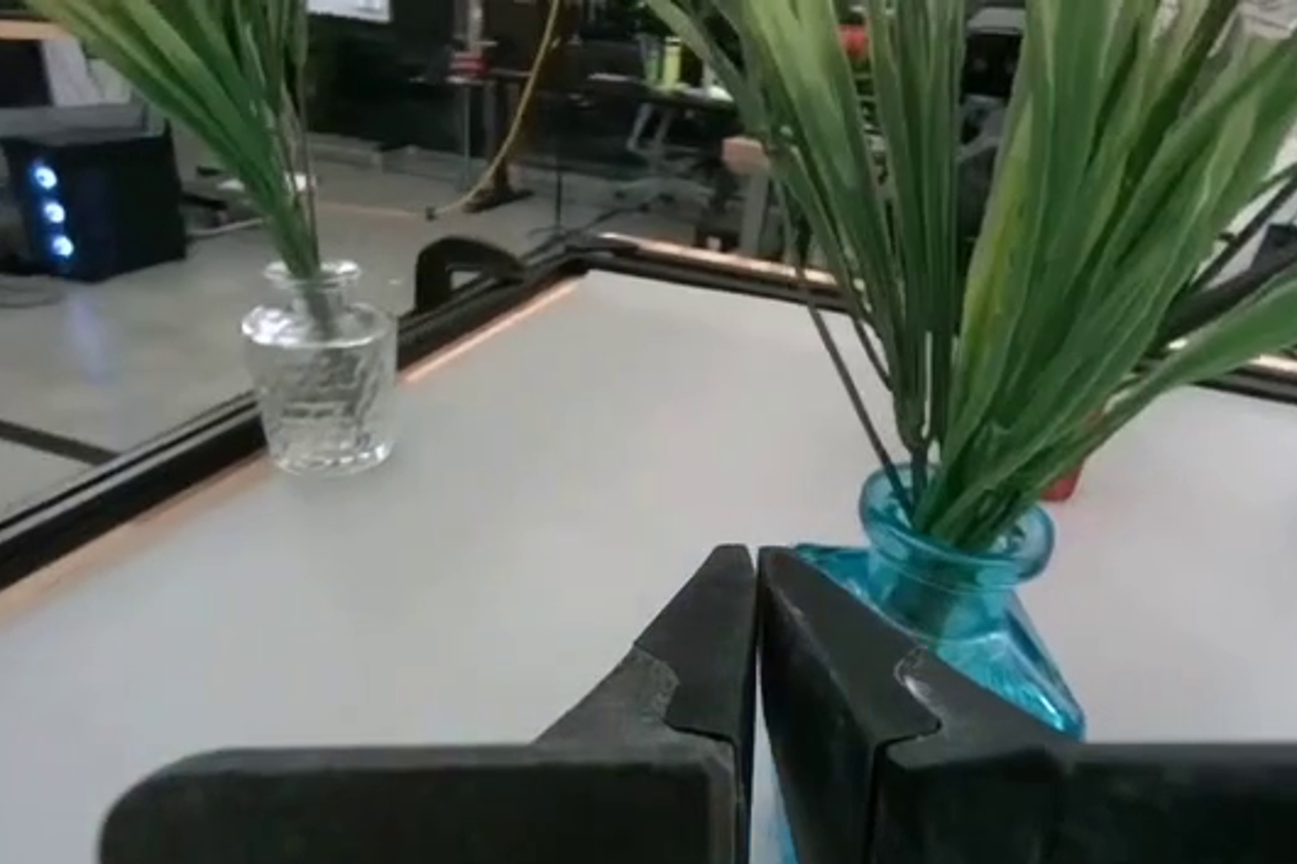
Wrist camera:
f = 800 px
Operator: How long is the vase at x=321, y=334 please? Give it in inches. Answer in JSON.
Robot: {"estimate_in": 3.9}
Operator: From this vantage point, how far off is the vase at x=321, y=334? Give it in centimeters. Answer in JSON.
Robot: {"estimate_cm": 37.6}
